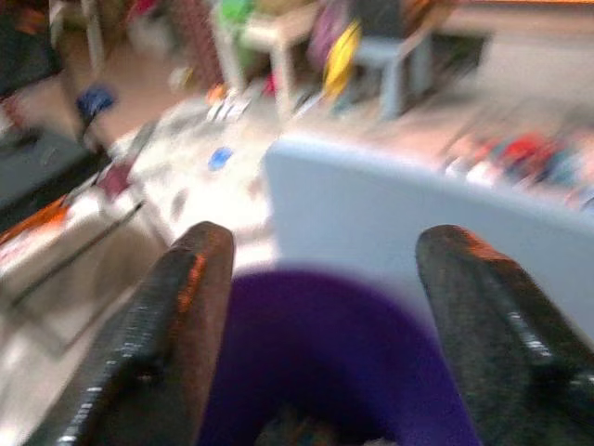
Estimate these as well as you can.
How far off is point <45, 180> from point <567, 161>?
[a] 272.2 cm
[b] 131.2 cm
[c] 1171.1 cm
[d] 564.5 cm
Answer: [b]
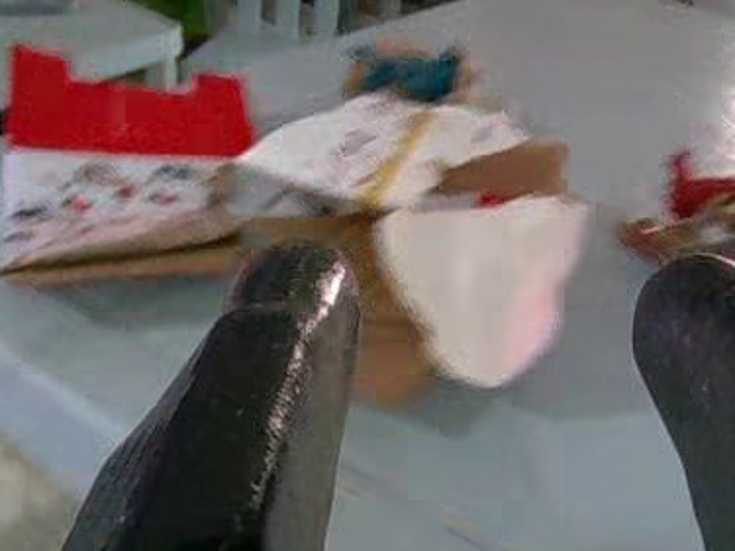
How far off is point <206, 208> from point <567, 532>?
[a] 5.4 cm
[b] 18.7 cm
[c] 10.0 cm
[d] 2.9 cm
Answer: [b]
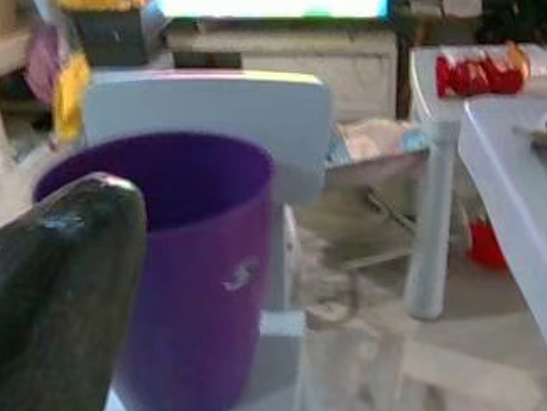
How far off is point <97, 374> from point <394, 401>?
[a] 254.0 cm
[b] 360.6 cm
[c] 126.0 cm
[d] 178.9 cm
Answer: [c]
